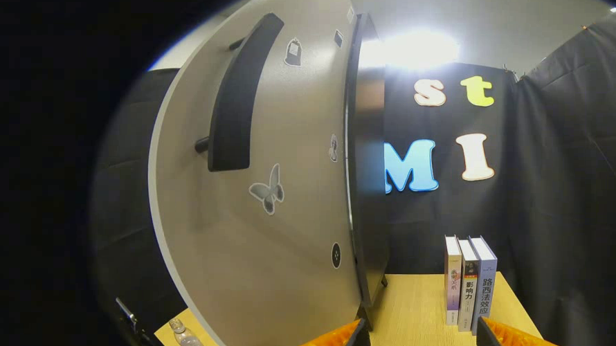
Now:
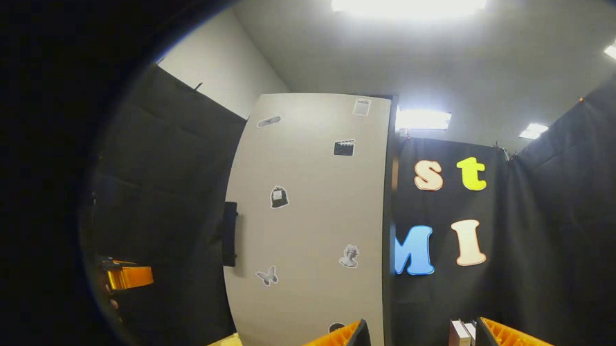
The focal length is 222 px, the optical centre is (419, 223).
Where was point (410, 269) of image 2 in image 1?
[412, 185]
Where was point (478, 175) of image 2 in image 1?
[485, 92]
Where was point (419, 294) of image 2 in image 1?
[421, 212]
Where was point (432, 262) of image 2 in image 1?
[435, 177]
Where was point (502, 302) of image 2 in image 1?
[511, 220]
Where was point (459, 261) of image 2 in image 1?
[464, 175]
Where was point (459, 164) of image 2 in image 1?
[463, 82]
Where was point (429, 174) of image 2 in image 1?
[430, 91]
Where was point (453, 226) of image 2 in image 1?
[458, 140]
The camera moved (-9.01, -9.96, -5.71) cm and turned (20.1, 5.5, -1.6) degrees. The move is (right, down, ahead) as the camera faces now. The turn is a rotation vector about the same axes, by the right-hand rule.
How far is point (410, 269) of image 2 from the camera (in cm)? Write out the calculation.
Match in image 1: (412, 185)
Lens distortion: too large to triangulate
Estimated depth ≈ 109.5 cm
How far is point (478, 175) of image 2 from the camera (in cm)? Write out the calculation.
Match in image 1: (485, 92)
Lens distortion: too large to triangulate
Estimated depth ≈ 136.3 cm
